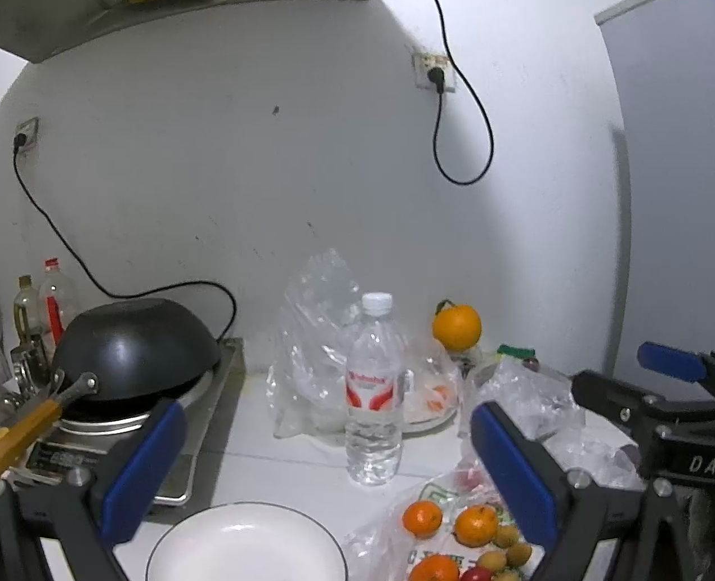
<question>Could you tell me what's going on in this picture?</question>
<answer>Dark gripper jaws with blue pads reach toward a counter holding an upturned dark pan on a cooker, a clear bottle with a red and white label, a white plate, plastic bags and some orange fruit.</answer>
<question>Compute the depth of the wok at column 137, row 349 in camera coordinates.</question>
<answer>Approximately 39.5 cm.</answer>
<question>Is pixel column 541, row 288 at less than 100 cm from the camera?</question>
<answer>yes</answer>
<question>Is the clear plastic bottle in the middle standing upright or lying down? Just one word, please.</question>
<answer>Upright</answer>
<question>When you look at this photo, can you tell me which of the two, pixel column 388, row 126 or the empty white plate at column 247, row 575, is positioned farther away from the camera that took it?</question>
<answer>Pixel column 388, row 126 is further away.</answer>
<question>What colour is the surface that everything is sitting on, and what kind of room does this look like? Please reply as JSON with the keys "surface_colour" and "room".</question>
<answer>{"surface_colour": "white", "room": "kitchen"}</answer>
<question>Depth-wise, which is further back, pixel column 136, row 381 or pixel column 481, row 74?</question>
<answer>The farther one is pixel column 481, row 74.</answer>
